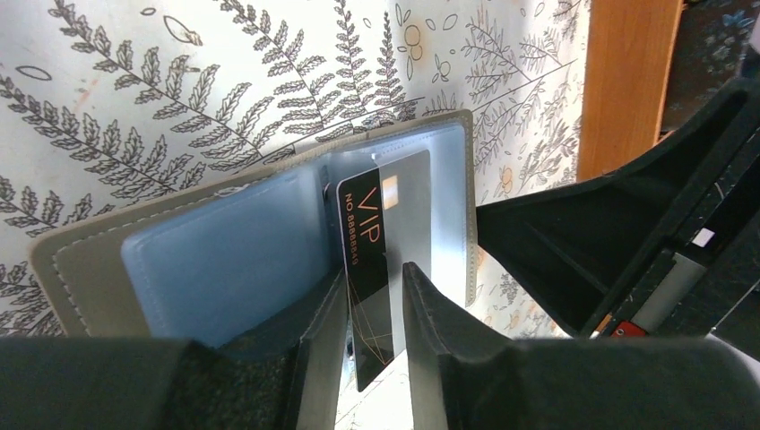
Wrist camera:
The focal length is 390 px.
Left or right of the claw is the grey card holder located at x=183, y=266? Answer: left
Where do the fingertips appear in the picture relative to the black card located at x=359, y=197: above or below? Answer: below
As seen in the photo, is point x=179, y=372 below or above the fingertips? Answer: below
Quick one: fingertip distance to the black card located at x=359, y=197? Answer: 31 millimeters
